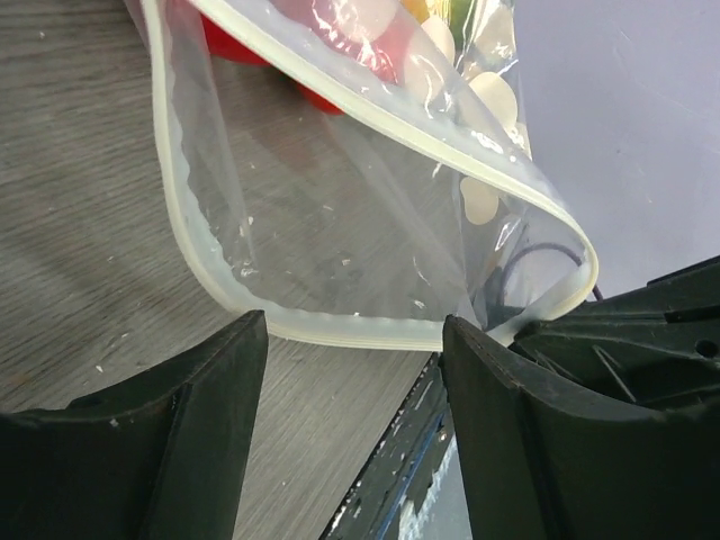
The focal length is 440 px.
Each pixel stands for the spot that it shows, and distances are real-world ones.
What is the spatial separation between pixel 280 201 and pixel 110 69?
0.089 m

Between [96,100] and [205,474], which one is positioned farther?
[96,100]

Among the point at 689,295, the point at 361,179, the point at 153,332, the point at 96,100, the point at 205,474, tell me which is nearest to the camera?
the point at 205,474

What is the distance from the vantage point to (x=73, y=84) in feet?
0.442

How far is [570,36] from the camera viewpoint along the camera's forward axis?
1.854 ft

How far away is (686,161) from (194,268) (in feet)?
2.160

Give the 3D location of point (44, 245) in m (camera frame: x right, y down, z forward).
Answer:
(-0.094, -0.008, 0.130)

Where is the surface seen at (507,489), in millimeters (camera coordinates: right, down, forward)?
(29, 43, 85)

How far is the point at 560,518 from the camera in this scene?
69 mm

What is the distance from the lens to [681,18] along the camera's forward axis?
50.8cm

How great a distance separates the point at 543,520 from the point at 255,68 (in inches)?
7.78

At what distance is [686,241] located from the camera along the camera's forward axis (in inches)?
24.49

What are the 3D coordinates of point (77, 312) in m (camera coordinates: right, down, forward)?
(-0.090, 0.013, 0.139)

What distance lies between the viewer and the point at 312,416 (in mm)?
249

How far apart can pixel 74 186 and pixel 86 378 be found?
0.062 m

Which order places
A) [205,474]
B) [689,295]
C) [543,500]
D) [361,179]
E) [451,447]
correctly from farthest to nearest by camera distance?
[451,447], [361,179], [689,295], [205,474], [543,500]

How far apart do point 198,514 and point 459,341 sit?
0.253 ft

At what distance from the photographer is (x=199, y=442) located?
8.8cm

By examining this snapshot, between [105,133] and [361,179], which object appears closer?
[105,133]

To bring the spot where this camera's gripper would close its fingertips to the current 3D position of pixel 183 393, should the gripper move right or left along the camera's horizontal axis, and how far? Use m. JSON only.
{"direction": "left", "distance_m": 0.030}

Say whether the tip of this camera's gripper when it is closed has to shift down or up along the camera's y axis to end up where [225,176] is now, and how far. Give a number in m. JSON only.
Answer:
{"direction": "up", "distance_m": 0.057}

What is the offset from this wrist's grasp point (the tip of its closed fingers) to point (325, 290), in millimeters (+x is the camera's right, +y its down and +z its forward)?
(-17, -7, 94)

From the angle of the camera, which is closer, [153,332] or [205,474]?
[205,474]

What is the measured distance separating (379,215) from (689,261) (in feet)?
1.911

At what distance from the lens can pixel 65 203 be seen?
135 millimetres

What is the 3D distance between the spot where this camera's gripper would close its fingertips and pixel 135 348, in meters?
0.079

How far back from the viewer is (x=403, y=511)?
1.167ft
